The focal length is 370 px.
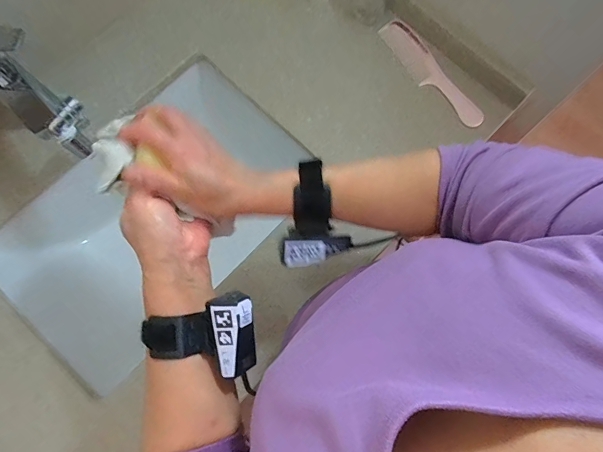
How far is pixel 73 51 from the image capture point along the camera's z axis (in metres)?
0.58

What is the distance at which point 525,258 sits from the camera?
18.5 cm

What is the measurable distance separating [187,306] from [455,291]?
0.715 feet

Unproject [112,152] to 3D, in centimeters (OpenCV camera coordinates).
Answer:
(-16.2, -6.2, 33.4)

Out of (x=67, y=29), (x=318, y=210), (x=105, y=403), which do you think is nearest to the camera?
(x=318, y=210)

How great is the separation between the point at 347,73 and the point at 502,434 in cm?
54.3

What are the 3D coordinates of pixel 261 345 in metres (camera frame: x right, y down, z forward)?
(-0.052, 0.159, 0.479)

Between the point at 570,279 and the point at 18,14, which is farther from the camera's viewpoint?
the point at 18,14

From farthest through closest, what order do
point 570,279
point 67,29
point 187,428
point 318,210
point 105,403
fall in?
point 67,29 > point 105,403 > point 318,210 > point 187,428 > point 570,279

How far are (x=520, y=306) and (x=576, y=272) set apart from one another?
29 mm

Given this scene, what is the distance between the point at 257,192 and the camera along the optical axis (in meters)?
0.33

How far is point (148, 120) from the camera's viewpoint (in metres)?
0.35

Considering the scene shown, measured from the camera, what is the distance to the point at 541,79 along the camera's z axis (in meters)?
0.48

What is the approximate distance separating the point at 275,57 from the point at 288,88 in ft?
0.21

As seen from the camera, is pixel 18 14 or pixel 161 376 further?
pixel 18 14

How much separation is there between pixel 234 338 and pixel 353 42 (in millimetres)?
494

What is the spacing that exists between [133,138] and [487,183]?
0.972ft

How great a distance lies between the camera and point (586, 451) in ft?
0.39

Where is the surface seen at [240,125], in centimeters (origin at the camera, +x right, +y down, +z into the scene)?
(-9.2, -15.3, 58.4)

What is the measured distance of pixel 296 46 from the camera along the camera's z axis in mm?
609

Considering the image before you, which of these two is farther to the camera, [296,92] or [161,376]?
[296,92]

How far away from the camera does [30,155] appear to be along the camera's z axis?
0.58 metres

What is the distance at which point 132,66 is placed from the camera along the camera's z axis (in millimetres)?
636
